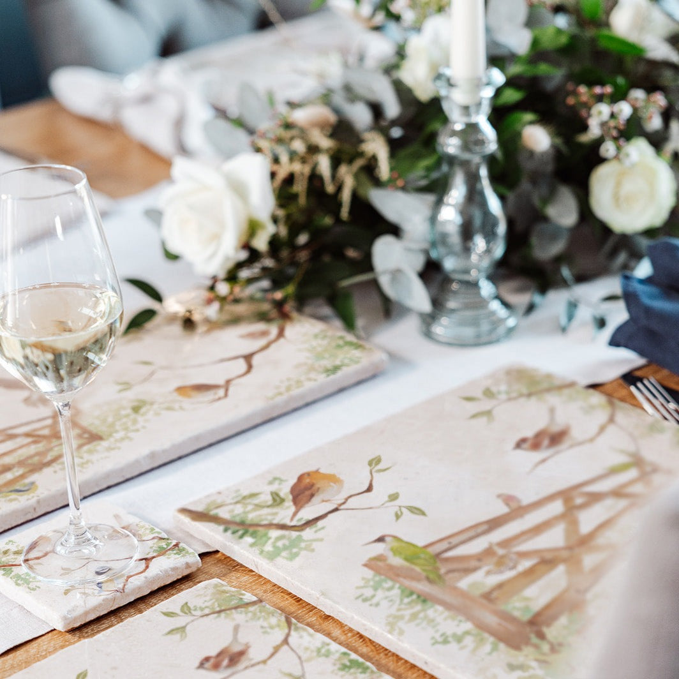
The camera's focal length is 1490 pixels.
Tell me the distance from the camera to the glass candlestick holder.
1082 millimetres.
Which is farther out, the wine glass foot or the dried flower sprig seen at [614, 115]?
The dried flower sprig.
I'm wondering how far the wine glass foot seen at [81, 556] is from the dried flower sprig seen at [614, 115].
542 millimetres.
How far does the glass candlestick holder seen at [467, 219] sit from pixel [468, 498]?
262 millimetres.
